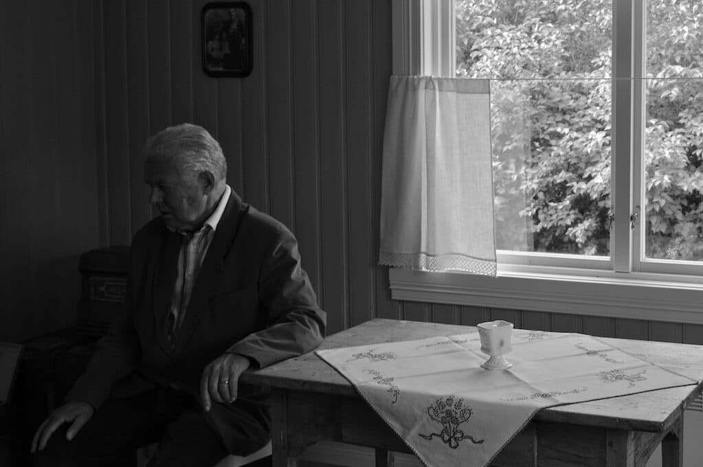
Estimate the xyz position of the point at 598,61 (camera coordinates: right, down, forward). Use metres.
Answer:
(0.88, -0.61, 3.21)

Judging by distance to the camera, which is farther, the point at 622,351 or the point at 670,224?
the point at 670,224

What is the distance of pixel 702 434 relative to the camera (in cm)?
309

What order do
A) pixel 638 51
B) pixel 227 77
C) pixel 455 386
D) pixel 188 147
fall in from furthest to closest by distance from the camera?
pixel 227 77 → pixel 638 51 → pixel 188 147 → pixel 455 386

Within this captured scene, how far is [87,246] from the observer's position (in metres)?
4.06

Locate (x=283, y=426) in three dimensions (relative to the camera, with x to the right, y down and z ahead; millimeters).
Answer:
(-163, 463, 2172)

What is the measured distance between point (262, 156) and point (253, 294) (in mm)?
1286

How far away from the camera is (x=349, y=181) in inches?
141

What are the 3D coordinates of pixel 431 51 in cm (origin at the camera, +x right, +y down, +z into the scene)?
(30, -69, 344)

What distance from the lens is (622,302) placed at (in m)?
3.14

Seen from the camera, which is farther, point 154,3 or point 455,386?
point 154,3

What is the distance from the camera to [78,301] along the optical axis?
3703 mm

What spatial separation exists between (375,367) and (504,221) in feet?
4.61

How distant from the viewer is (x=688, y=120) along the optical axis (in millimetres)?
3113

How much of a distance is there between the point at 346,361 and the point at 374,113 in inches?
59.2

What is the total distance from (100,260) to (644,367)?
7.43ft

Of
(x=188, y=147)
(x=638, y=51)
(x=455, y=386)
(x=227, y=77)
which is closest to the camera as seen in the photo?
(x=455, y=386)

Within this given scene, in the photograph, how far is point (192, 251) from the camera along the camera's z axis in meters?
2.70

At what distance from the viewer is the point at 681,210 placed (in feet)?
10.4

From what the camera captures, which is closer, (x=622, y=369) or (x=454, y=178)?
(x=622, y=369)

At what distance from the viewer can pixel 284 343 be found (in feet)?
7.68

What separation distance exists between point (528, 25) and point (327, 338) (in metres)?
1.52

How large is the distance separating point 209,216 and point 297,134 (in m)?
1.09
